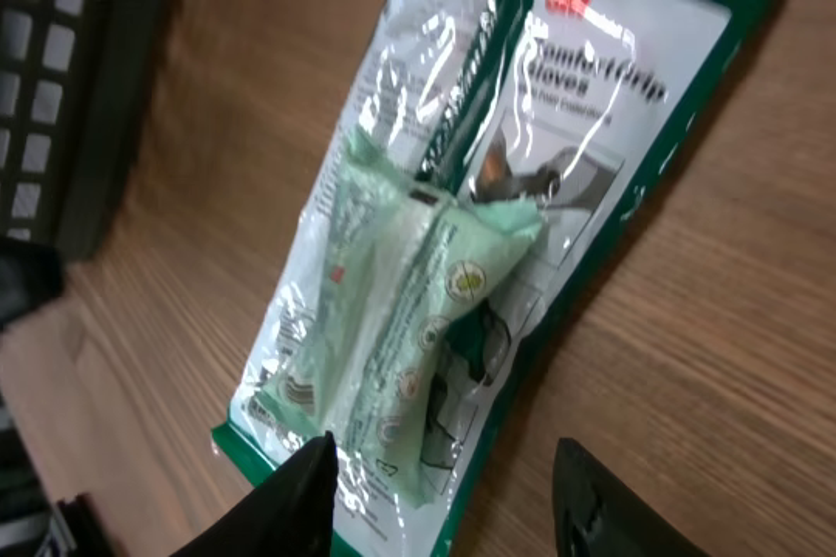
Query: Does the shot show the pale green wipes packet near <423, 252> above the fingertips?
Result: yes
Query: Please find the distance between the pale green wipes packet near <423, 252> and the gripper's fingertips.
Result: 3.0 in
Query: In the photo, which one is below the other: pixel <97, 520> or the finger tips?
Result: pixel <97, 520>
